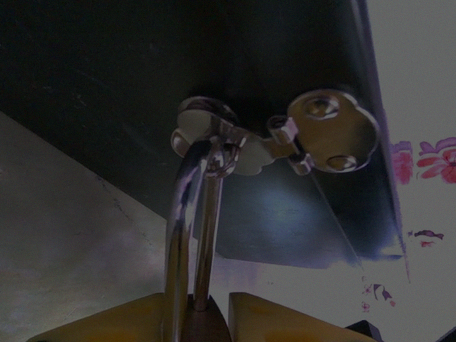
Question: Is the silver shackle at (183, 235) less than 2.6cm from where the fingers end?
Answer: no

